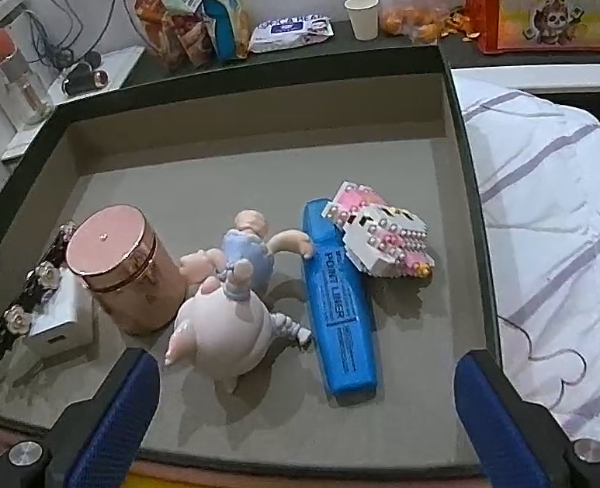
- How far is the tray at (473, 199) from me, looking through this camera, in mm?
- About 191 millimetres.
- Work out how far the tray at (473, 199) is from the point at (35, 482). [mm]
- About 182 millimetres.
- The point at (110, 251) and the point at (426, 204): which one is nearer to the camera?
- The point at (110, 251).
